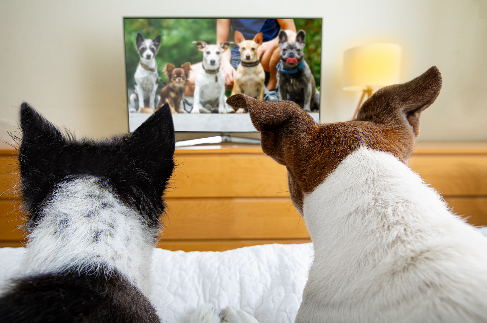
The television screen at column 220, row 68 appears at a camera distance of 1.65 metres.
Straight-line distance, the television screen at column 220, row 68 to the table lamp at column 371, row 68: 0.74 metres.
